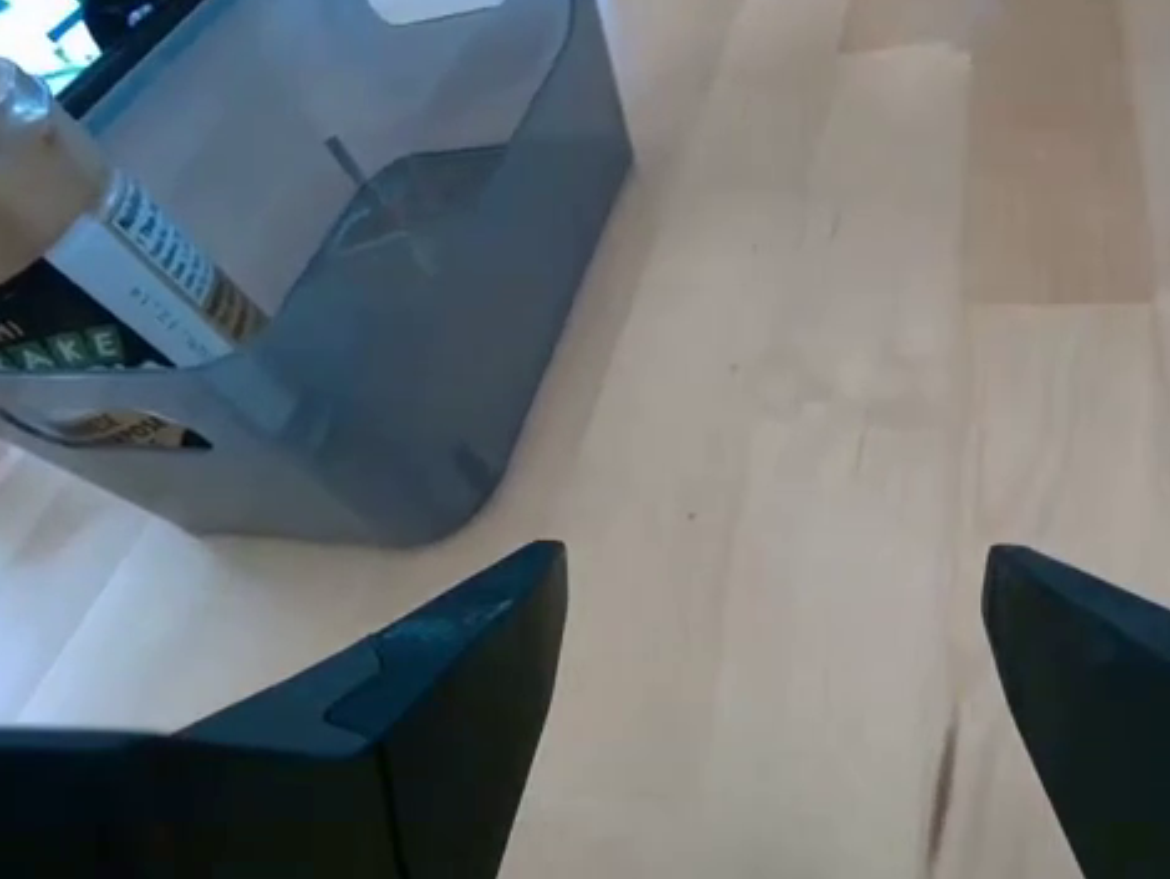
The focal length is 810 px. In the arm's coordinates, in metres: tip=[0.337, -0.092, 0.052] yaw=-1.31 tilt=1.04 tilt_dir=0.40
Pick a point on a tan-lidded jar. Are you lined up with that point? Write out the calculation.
Tan-lidded jar: pixel (13, 222)
Where the gripper would land if lowered vertically: (809, 740)
Offset right in the picture ≈ -0.142 m
Offset up in the picture ≈ 0.081 m
Picture right, in the arm's axes = (cos(yaw), sin(yaw)) = (cos(-1.31), sin(-1.31)) = (0.258, -0.966)
Picture up, in the arm's axes = (-sin(yaw), cos(yaw)) = (0.966, 0.258)
Move = offset right × picture right + offset up × picture up = -0.142 × (0.258, -0.966) + 0.081 × (0.966, 0.258) = (0.042, 0.158) m
Target = tip + move = (0.337, -0.092) + (0.042, 0.158) = (0.379, 0.066) m
Length of the move = √(0.042² + 0.158²) = 0.163 m
Lined up (within 0.02 m)? 0.163 ≥ 0.02, so no
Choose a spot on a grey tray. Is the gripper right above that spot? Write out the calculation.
Grey tray: pixel (414, 310)
Where the gripper would land if lowered vertically: (809, 740)
Offset right in the picture ≈ -0.073 m
Offset up in the picture ≈ 0.080 m
Picture right, in the arm's axes = (cos(yaw), sin(yaw)) = (cos(-1.31), sin(-1.31)) = (0.258, -0.966)
Picture up, in the arm's axes = (-sin(yaw), cos(yaw)) = (0.966, 0.258)
Move = offset right × picture right + offset up × picture up = -0.073 × (0.258, -0.966) + 0.080 × (0.966, 0.258) = (0.058, 0.091) m
Target = tip + move = (0.337, -0.092) + (0.058, 0.091) = (0.395, -0.001) m
Length of the move = √(0.058² + 0.091²) = 0.108 m
Lined up (within 0.02 m)? 0.108 ≥ 0.02, so no
